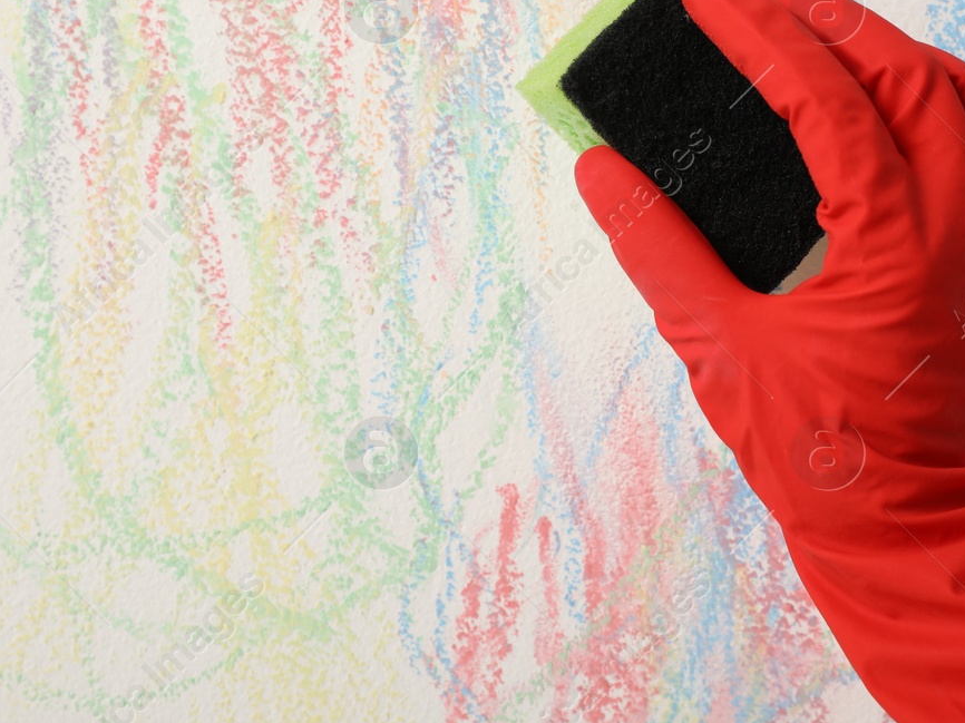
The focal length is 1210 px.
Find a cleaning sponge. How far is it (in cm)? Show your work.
Position in the image: (682, 117)
Endpoints: (601, 2), (797, 266)
Span in the image = √((797 − 601)² + (266 − 2)²) = 329 px
Real span ≈ 9.0 cm
Distance from the camera = focal length × real span ÷ span in the image = 1210 × 9.0 ÷ 329 = 33.1 cm
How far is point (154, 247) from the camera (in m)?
0.393
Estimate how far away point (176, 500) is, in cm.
39.0
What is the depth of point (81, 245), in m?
0.395
